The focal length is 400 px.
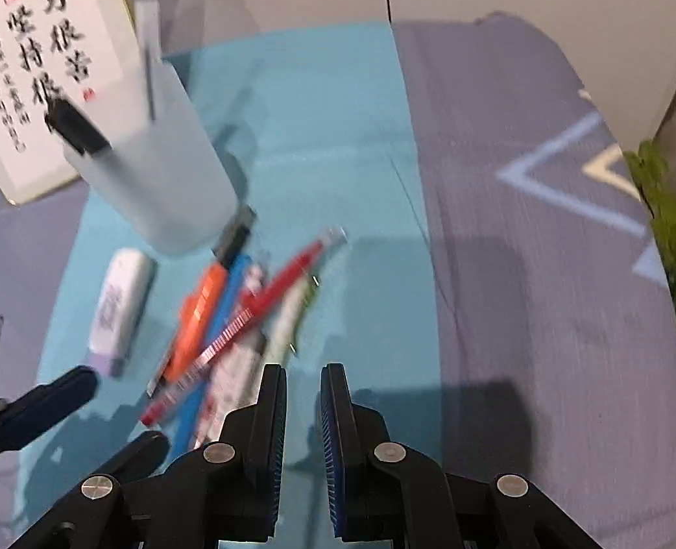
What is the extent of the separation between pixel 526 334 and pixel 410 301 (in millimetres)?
63

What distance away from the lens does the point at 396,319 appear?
0.200 metres

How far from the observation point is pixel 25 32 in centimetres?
20.4

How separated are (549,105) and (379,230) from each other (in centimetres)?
17.8

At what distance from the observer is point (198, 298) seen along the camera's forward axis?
0.204 m

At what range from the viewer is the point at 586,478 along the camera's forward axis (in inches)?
5.79

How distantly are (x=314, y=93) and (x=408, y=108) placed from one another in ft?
0.248

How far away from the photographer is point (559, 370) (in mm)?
175

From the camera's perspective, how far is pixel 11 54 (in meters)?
0.210

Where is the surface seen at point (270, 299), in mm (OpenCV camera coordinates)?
(-34, 13, 198)

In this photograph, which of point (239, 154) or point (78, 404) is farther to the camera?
point (239, 154)

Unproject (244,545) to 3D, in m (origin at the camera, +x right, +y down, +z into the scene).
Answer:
(-0.041, 0.128, 0.153)

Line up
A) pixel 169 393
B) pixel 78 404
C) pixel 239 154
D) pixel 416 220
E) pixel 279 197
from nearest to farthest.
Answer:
pixel 78 404 → pixel 169 393 → pixel 416 220 → pixel 279 197 → pixel 239 154

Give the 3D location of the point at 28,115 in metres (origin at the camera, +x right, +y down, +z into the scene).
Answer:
(-0.260, -0.137, 0.245)

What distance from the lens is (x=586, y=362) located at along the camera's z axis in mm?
174

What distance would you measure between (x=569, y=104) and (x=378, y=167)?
0.562 ft

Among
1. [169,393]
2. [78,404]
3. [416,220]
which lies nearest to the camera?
[78,404]

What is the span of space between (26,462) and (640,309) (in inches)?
15.16

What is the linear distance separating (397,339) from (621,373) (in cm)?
12.6

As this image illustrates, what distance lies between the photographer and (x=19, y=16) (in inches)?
7.62

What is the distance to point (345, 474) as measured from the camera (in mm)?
75

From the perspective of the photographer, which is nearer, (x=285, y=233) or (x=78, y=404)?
(x=78, y=404)

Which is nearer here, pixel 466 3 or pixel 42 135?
pixel 42 135
